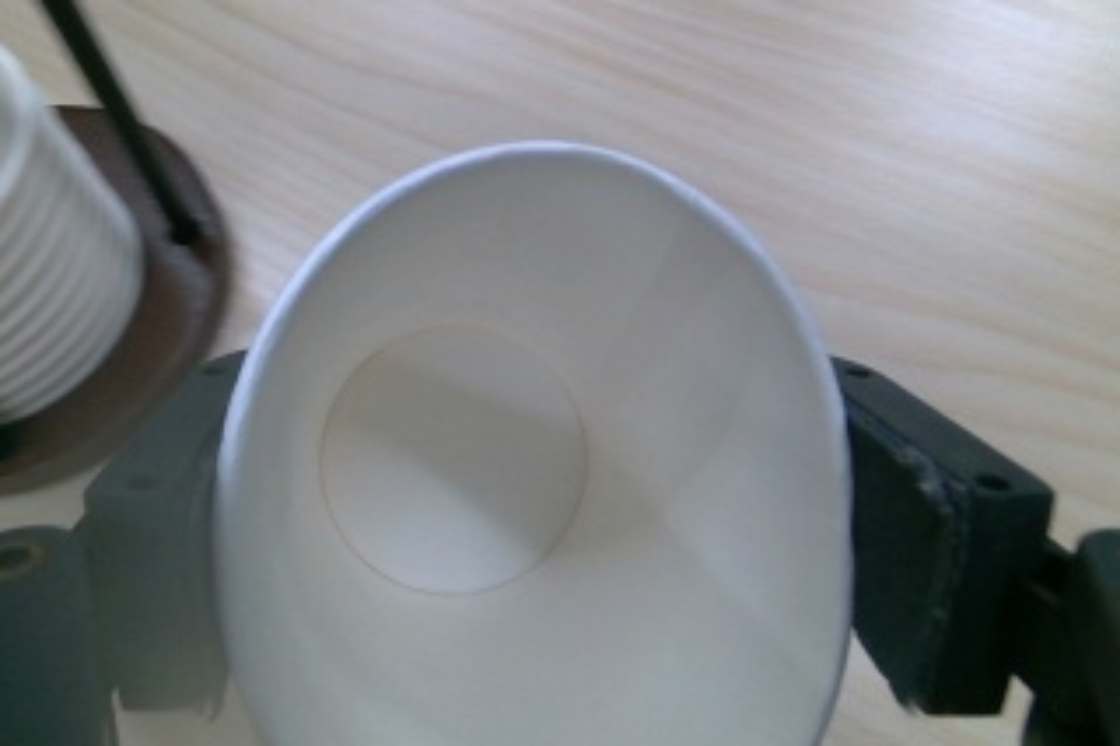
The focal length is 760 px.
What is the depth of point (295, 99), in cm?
22.0
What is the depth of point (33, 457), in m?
0.164
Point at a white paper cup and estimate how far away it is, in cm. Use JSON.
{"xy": [533, 502], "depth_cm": 13.3}
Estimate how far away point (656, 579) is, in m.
0.100
